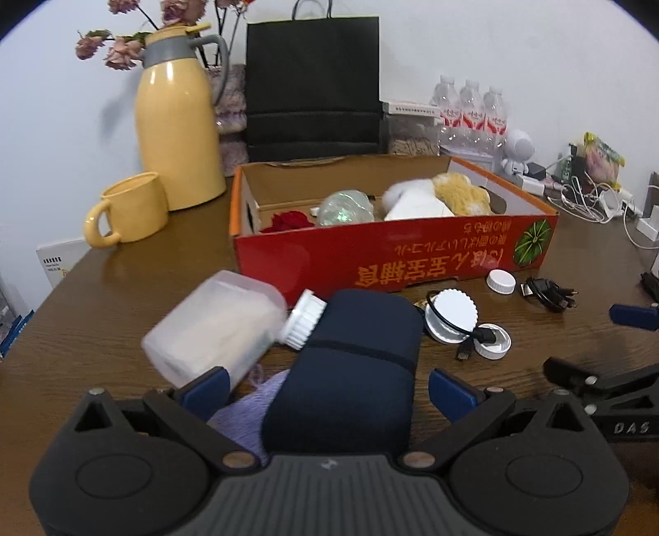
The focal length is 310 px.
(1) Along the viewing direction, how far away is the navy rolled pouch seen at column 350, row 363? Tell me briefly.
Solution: Approximately 157 millimeters.
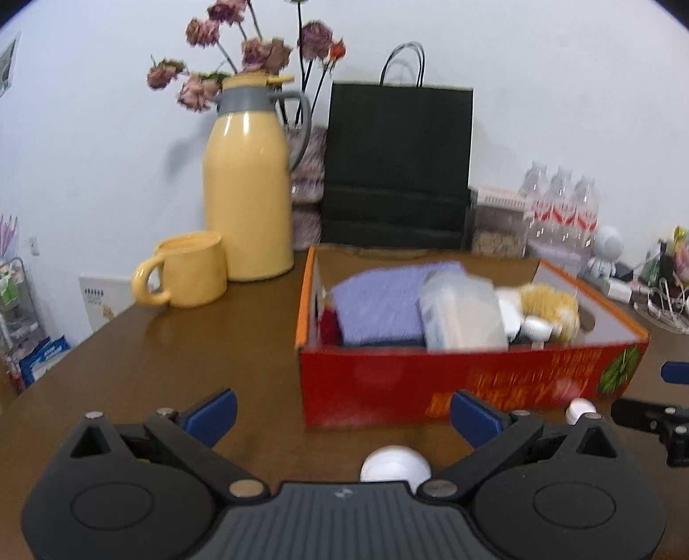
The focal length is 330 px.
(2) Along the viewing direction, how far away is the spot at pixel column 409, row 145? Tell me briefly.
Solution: Approximately 524 millimeters.
